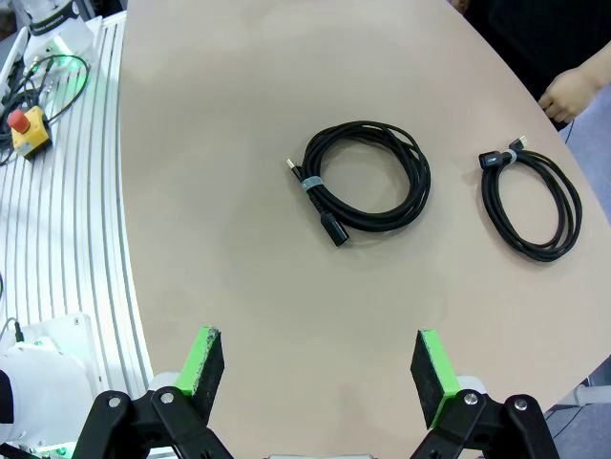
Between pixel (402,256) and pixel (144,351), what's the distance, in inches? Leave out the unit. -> 14.3
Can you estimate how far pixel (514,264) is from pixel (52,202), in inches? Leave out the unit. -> 28.4
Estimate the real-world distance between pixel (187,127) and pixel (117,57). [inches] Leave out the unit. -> 19.3
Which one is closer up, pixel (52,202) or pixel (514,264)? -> pixel (514,264)
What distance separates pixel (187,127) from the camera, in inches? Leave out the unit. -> 15.3
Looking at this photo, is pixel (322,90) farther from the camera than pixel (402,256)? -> yes
